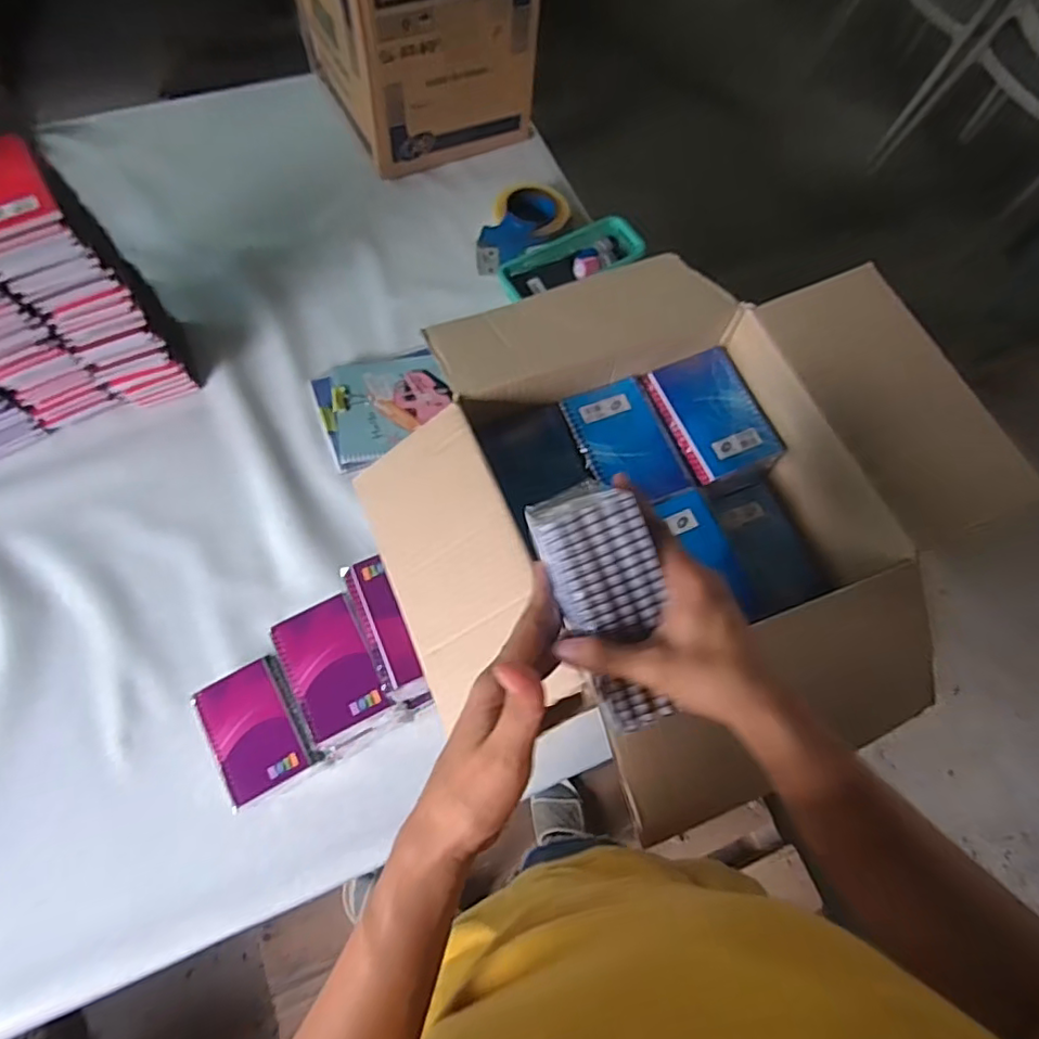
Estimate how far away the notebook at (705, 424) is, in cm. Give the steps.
Endpoints: (681, 360), (746, 473)
True size ≈ 13.1 cm
Size in pixels = √((746 − 681)² + (473 − 360)²) = 130 px
Focal length ≈ 630 px
Depth = focal length × true size ÷ size in pixels = 630 × 13.1 ÷ 130 = 63.5 cm
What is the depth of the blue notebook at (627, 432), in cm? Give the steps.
Endpoints: (596, 389), (656, 501)
True size ≈ 12.4 cm
Size in pixels = √((656 − 596)² + (501 − 389)²) = 127 px
Depth = focal length × true size ÷ size in pixels = 630 × 12.4 ÷ 127 = 61.5 cm
